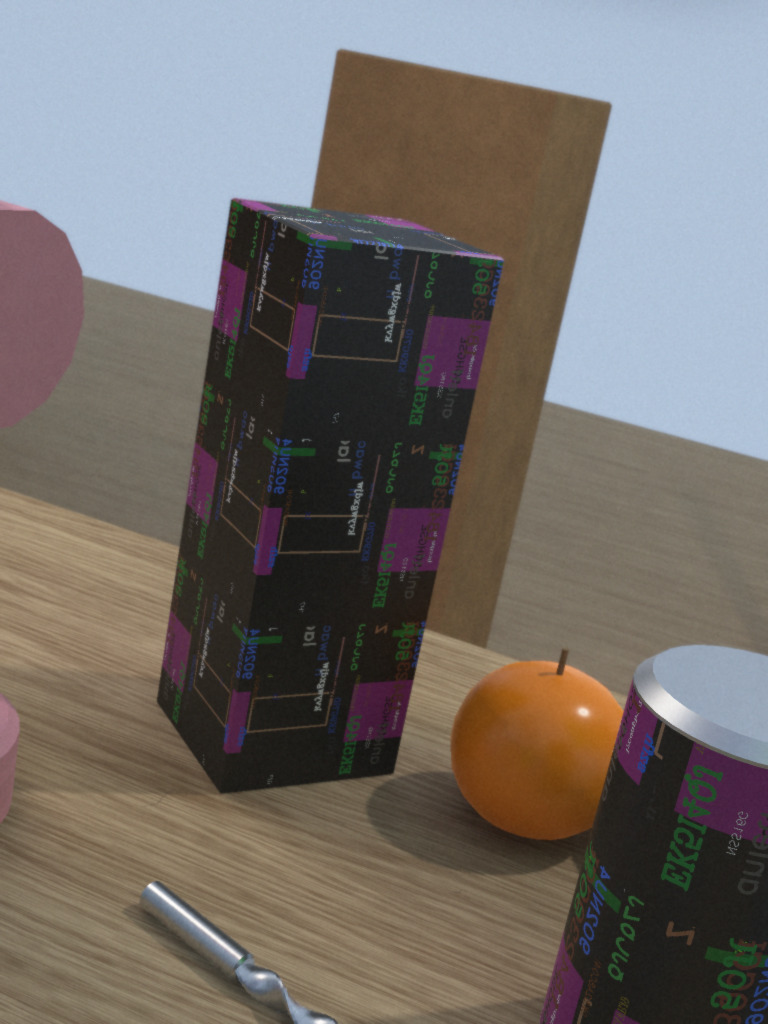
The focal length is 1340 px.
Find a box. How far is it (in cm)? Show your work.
Pixel: (320, 490)
Endpoints: (285, 785), (369, 215)
Size in pixels = √((369 − 285)² + (785 − 215)²) = 576 px
Physical size ≈ 21.2 cm
Distance from the camera = focal length × physical size / size in pixels = 1340 × 21.2 / 576 = 49.3 cm
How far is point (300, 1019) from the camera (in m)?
0.371
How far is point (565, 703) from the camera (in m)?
0.472
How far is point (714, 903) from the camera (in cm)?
33.3
